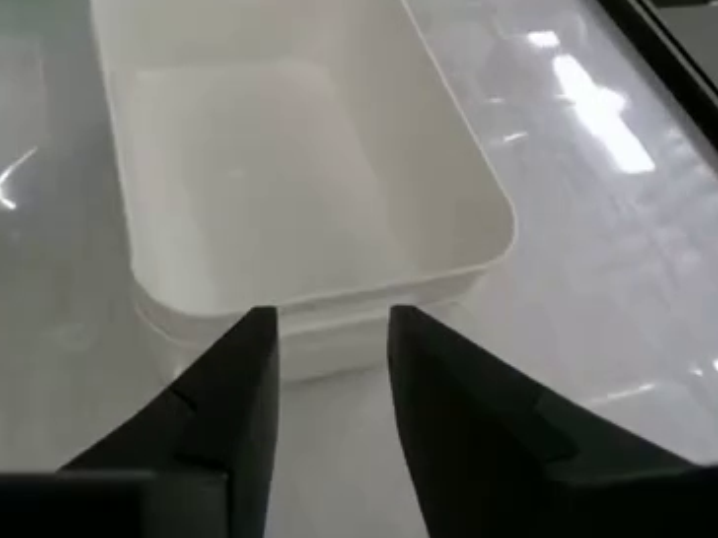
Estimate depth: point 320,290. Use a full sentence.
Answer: Looking through the camera, point 320,290 is about 323 millimeters away.
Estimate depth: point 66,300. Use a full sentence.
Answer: Looking through the camera, point 66,300 is about 289 millimeters away.
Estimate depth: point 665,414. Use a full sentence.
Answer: Looking through the camera, point 665,414 is about 340 millimeters away.
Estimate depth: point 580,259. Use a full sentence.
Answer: Looking through the camera, point 580,259 is about 379 millimeters away.
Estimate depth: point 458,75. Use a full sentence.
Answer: Looking through the camera, point 458,75 is about 436 millimeters away.
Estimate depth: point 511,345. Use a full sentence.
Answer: Looking through the camera, point 511,345 is about 337 millimeters away.
